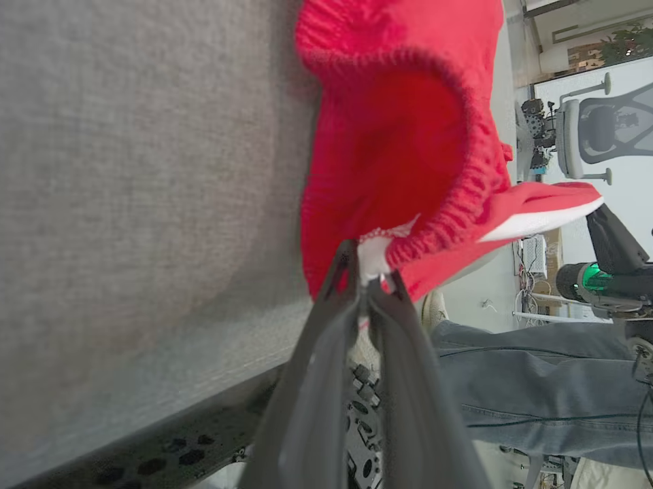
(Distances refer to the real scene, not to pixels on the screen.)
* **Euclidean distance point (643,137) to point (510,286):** 1.23 metres
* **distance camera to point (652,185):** 2.58 metres
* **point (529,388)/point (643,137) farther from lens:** Point (643,137)
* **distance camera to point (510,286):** 2.17 metres
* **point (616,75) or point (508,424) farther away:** Point (616,75)
